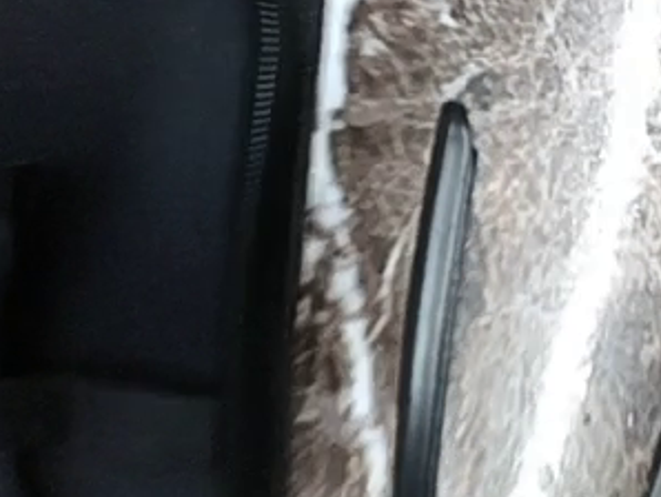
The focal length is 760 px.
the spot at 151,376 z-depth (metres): 0.166
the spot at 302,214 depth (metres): 0.164
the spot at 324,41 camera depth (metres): 0.166
